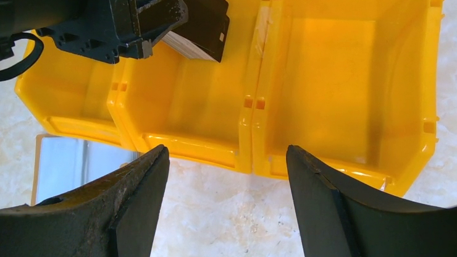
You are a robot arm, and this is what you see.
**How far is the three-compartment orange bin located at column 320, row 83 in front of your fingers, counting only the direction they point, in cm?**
approx. 11.5 cm

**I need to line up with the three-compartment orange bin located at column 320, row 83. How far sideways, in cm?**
right 8.9 cm

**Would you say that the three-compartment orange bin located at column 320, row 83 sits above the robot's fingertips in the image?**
yes

